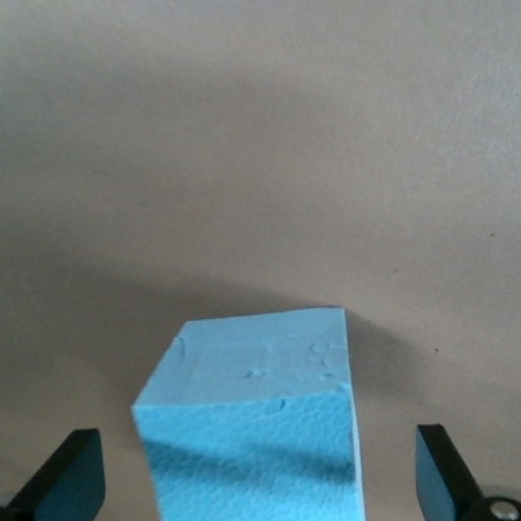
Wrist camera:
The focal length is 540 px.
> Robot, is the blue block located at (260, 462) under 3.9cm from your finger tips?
Yes.
